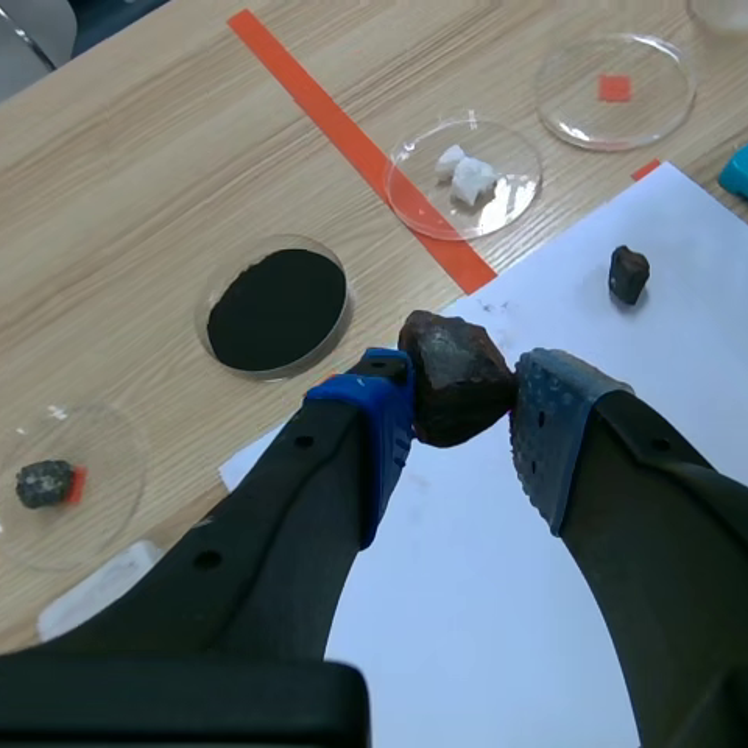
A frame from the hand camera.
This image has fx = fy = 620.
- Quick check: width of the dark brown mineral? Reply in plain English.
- I'd say 21 mm.
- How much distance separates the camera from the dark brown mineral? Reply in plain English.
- The depth is 136 mm.
